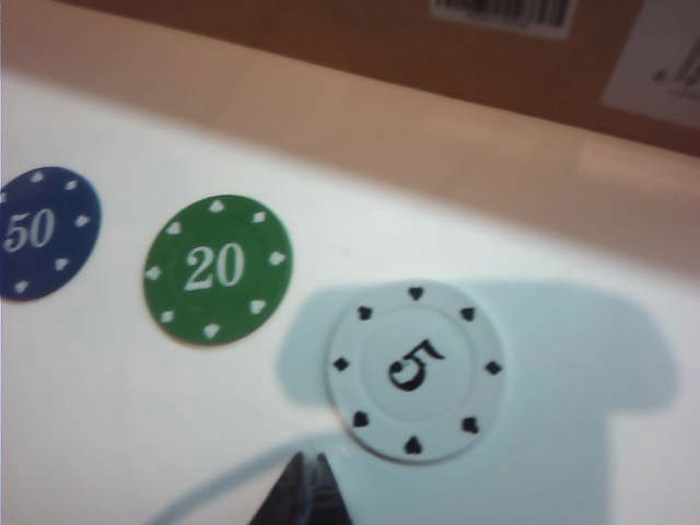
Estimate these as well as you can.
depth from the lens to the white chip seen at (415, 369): 4 inches
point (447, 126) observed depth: 5 inches
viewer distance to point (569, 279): 4 inches
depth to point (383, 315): 4 inches
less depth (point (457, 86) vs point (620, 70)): point (620, 70)
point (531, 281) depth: 4 inches
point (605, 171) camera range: 4 inches
